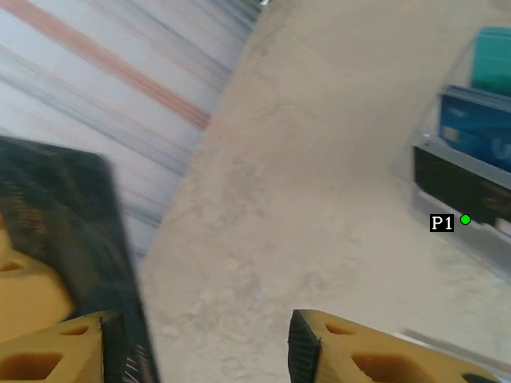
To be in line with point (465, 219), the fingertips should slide 6.1 inches to the right.
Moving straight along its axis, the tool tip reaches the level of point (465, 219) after 5.3 inches.
